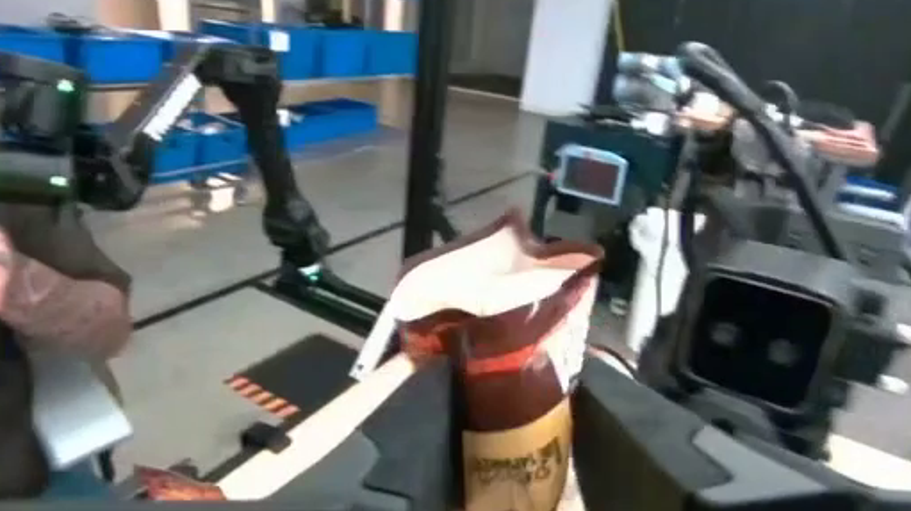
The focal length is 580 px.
how to center the jaws on the packet at (500, 378)? left or right, up or down, how much
Measure in centimetres. Digits only. Positive means left and down. -> (0.3, -0.9)
